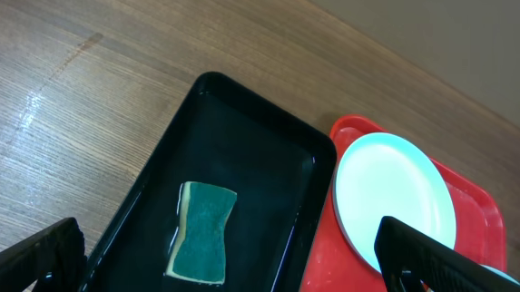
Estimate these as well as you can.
On the wrist cam picture, the red tray near [337, 272] is away from where the fingers aim, vertically, by 22cm down.
Before approaching the green sponge near [196, 265], the arm must first move 3cm to the left and 16cm down.
Moving straight along its axis, the tool tip reaches the level of the plate near [389, 184] after 25cm.
Laterally, the red tray near [337, 272] lies away from the gripper tips by 12cm to the right.
In this image, the plate near [389, 184] sits on the gripper's right.
